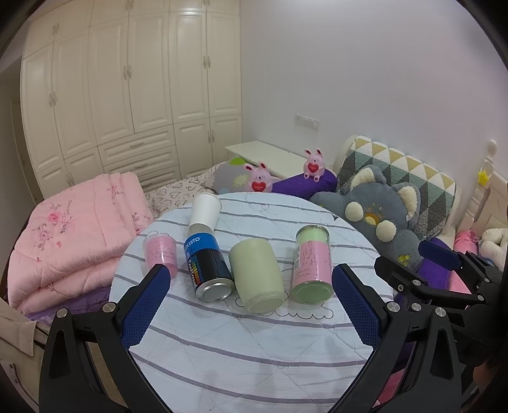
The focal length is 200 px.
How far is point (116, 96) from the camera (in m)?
1.226
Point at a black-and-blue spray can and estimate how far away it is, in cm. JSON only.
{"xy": [208, 267], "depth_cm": 28.3}
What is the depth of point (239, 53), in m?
1.627
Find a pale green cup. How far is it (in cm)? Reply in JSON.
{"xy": [256, 275], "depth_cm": 27.1}
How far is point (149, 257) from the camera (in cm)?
30.2
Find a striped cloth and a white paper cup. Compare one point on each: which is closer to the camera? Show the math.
Striped cloth: at (254, 349), depth ~ 22.3 cm
White paper cup: at (204, 211), depth ~ 41.2 cm
Comparison: 22.3 < 41.2
Answer: striped cloth
